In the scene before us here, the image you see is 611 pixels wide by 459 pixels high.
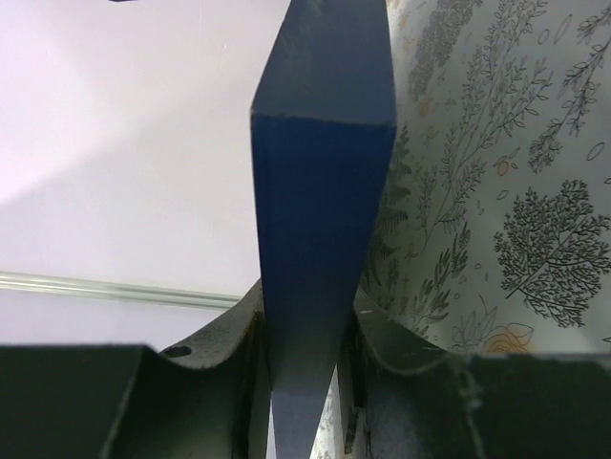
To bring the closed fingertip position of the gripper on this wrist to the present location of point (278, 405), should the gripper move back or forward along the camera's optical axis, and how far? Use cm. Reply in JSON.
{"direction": "back", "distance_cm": 1.8}

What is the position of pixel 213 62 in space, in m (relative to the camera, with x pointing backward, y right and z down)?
(-0.595, -0.157, -0.268)

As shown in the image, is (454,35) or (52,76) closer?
(454,35)

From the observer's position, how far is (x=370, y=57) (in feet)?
0.23

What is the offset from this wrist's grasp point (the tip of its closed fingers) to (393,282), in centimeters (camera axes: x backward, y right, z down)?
(-16.0, 7.0, 2.3)

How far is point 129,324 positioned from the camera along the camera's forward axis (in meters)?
0.87

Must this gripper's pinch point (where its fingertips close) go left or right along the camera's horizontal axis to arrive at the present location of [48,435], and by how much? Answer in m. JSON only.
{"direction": "left", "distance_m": 0.018}

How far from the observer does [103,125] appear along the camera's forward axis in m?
0.66

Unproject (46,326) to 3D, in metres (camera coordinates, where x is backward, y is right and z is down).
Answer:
(-0.831, -0.595, 0.215)

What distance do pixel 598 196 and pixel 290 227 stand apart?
12.6 cm

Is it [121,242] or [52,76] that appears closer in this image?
[52,76]

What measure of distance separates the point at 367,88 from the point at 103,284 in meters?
1.01

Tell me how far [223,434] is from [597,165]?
0.15 m

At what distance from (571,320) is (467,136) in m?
0.13

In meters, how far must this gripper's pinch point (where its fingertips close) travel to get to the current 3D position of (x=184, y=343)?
0.08

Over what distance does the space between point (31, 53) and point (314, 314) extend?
72.2 centimetres

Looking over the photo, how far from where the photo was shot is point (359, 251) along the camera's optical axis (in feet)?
0.25

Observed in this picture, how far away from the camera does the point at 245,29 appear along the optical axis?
565 millimetres

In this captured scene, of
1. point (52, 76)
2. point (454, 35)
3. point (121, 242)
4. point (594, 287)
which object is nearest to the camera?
point (594, 287)

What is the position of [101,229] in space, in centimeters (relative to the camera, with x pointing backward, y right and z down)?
(-81.2, -45.8, -0.1)

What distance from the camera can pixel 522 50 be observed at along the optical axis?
186mm

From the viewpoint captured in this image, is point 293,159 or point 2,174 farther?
point 2,174

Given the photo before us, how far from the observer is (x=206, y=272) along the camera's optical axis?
90.2 cm

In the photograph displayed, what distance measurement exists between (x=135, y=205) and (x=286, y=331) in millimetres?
767

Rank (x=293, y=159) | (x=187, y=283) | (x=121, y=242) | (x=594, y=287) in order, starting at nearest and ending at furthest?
(x=293, y=159) < (x=594, y=287) < (x=121, y=242) < (x=187, y=283)

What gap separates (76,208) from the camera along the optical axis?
774mm

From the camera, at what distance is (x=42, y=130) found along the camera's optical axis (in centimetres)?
66.3
